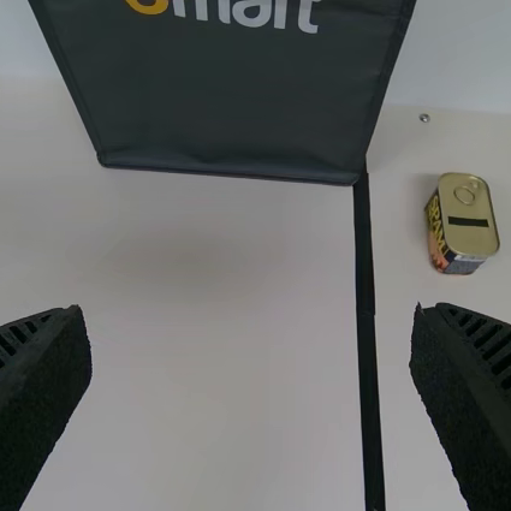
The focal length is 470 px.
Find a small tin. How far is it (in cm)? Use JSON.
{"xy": [464, 239], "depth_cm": 46.3}
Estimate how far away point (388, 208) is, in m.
0.530
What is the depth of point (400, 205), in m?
0.532
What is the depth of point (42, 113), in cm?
55.2
